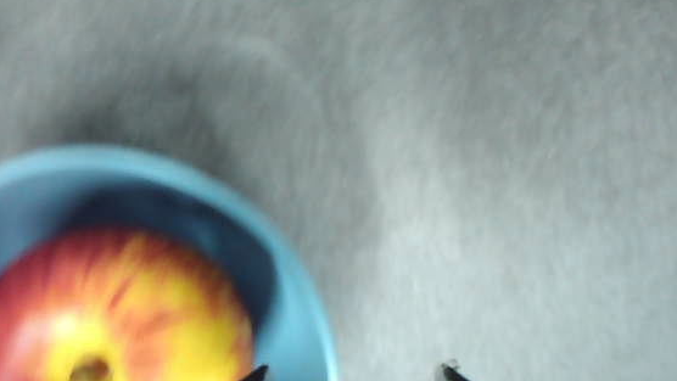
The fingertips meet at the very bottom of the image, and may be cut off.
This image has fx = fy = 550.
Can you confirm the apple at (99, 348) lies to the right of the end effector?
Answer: no
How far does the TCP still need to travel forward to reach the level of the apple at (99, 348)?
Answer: 7 millimetres
